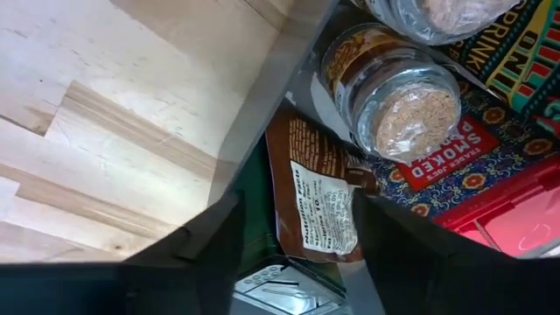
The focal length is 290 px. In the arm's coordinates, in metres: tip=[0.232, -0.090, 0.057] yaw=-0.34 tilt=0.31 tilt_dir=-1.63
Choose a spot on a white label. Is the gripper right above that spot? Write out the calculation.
White label: pixel (324, 192)
Where the gripper would land: (295, 158)
Error right in the image ≈ 0.015 m
Error up in the image ≈ -0.020 m
Image right, in the arm's axes = (cos(yaw), sin(yaw)) = (cos(-0.34), sin(-0.34)) = (0.943, -0.333)
Image up, in the arm's axes = (-sin(yaw), cos(yaw)) = (0.333, 0.943)
Move = error right × image right + error up × image up = 0.015 × (0.943, -0.333) + (-0.020) × (0.333, 0.943) = (0.007, -0.024) m
New position = tip + move = (0.232, -0.090) + (0.007, -0.024) = (0.239, -0.114) m
Length of the move = √(0.007² + (-0.024)²) = 0.025 m
Lined up (within 0.02 m)? 0.025 ≥ 0.02, so no
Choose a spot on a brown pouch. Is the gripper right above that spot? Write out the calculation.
Brown pouch: pixel (319, 171)
Where the gripper would land: (295, 158)
Error right in the image ≈ 0.014 m
Error up in the image ≈ -0.015 m
Image right, in the arm's axes = (cos(yaw), sin(yaw)) = (cos(-0.34), sin(-0.34)) = (0.943, -0.333)
Image up, in the arm's axes = (-sin(yaw), cos(yaw)) = (0.333, 0.943)
Move = error right × image right + error up × image up = 0.014 × (0.943, -0.333) + (-0.015) × (0.333, 0.943) = (0.008, -0.019) m
New position = tip + move = (0.232, -0.090) + (0.008, -0.019) = (0.240, -0.109) m
Length of the move = √(0.008² + (-0.019)²) = 0.021 m
Lined up (within 0.02 m)? 0.021 ≥ 0.02, so no
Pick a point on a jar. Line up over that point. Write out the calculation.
Jar: pixel (394, 92)
Where the gripper would land: (295, 158)
Error right in the image ≈ 0.028 m
Error up in the image ≈ 0.042 m
Image right, in the arm's axes = (cos(yaw), sin(yaw)) = (cos(-0.34), sin(-0.34)) = (0.943, -0.333)
Image up, in the arm's axes = (-sin(yaw), cos(yaw)) = (0.333, 0.943)
Move = error right × image right + error up × image up = 0.028 × (0.943, -0.333) + 0.042 × (0.333, 0.943) = (0.040, 0.030) m
New position = tip + move = (0.232, -0.090) + (0.040, 0.030) = (0.272, -0.060) m
Length of the move = √(0.040² + 0.030²) = 0.050 m
Lined up already (within 0.02 m)? 0.050 ≥ 0.02, so no
